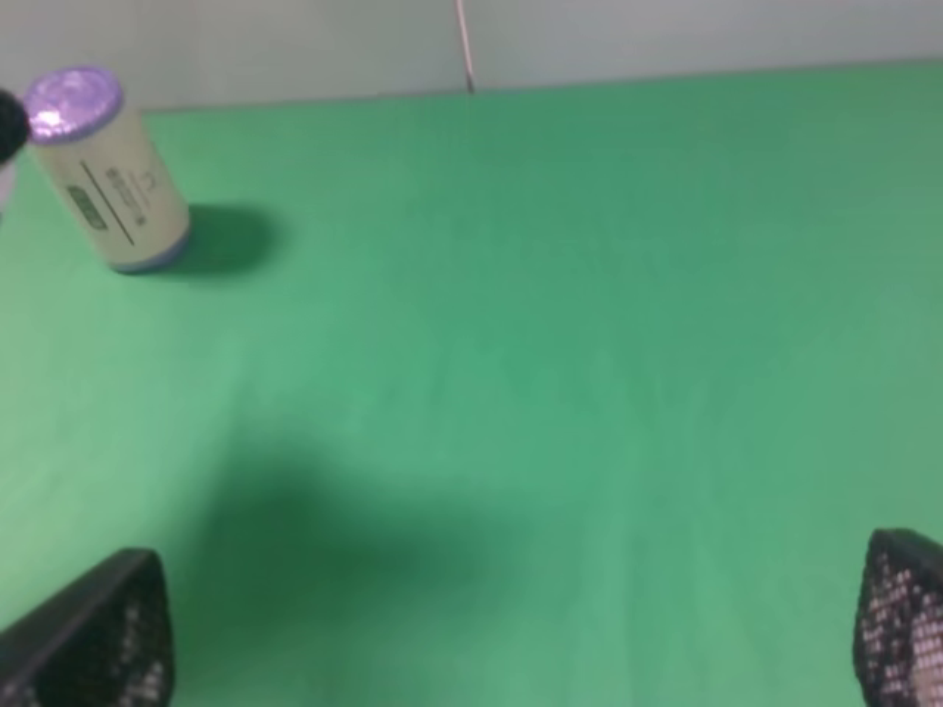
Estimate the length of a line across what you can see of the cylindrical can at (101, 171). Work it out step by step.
True size ≈ 5.9 cm
Edges: (62, 194), (151, 143)
Size in the image = √((151 - 62)² + (194 - 143)²) = 103 px
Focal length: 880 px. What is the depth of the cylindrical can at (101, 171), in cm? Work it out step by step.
Depth = focal length × true size / size in the image = 880 × 5.9 / 103 = 50.4 cm
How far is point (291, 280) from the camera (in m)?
0.56
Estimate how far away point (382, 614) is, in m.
0.41
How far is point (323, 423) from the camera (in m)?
0.48
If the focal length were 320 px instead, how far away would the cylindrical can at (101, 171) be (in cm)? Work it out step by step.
Depth = focal length × true size / size in the image = 320 × 5.9 / 103 = 18.3 cm
